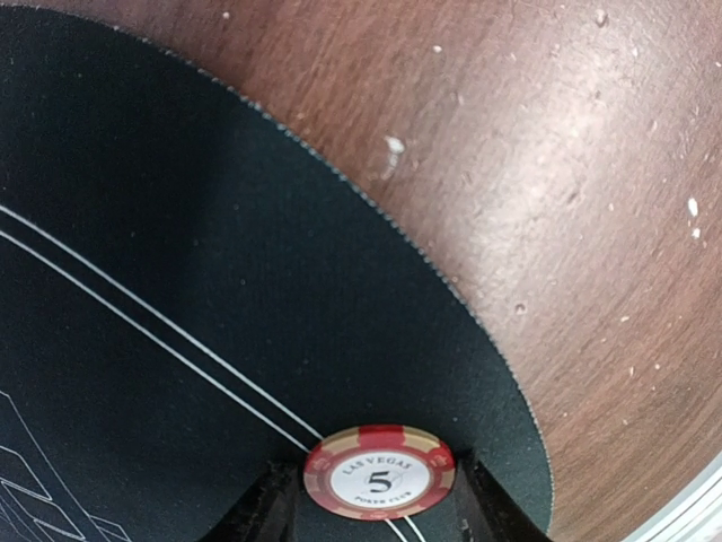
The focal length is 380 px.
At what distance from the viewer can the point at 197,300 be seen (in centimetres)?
7.0

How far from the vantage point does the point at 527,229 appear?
68 mm

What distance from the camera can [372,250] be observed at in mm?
67

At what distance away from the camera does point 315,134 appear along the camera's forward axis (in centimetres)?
6.0

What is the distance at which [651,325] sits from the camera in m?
0.08

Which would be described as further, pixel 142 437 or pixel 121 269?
pixel 142 437

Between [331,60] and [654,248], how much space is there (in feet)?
0.26

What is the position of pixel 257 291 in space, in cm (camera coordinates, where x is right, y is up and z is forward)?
(-2.2, -0.2, 7.0)

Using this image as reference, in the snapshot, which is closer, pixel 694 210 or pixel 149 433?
pixel 694 210

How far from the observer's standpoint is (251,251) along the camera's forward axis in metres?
0.07

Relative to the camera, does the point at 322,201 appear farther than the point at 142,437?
No

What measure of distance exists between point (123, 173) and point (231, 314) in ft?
0.12

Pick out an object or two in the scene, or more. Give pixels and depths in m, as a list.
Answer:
- mat (169, 282): 0.068 m

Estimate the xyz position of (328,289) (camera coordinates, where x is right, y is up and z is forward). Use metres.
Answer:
(-0.008, -0.001, 0.070)

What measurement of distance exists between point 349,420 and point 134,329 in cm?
5.3

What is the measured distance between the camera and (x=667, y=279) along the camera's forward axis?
0.07m

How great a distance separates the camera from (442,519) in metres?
0.10

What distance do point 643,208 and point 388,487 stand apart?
3.55 inches
